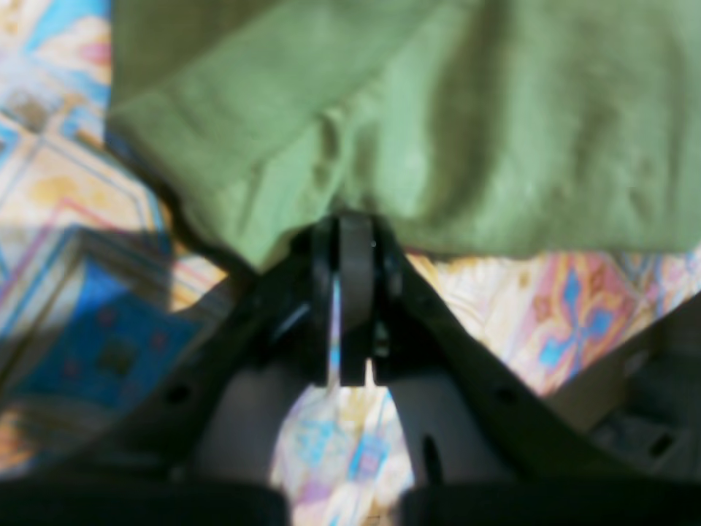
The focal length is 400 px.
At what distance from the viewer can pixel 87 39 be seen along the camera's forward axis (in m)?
0.087

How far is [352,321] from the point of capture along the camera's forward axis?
3.72 inches

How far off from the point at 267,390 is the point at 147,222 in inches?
2.01

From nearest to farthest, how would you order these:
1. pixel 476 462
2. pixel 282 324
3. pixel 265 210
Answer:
pixel 476 462 → pixel 282 324 → pixel 265 210

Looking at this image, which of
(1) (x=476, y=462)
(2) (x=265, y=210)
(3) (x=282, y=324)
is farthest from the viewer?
(2) (x=265, y=210)

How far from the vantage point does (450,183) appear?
0.139m

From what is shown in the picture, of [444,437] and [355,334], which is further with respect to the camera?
[355,334]

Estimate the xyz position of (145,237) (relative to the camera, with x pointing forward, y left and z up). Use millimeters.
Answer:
(97, 50, 6)

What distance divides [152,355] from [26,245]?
0.122 ft

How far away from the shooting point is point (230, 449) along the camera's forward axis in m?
0.067

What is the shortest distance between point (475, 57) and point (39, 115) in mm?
130

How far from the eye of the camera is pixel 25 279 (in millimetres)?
87

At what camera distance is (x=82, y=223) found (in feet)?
0.297

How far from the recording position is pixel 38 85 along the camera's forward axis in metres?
0.084

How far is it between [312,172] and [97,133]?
52mm

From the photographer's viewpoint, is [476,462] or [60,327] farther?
[60,327]

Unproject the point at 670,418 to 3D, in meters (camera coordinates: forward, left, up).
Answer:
(1.816, -1.494, -0.728)

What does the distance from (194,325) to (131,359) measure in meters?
0.017

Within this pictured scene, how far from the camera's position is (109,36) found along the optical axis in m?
0.089

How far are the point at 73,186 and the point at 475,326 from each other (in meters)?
0.141

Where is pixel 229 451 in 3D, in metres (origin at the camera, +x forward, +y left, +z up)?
(0.067, 0.020, -0.032)

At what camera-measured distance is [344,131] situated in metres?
0.117

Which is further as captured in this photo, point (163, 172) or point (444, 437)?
point (163, 172)
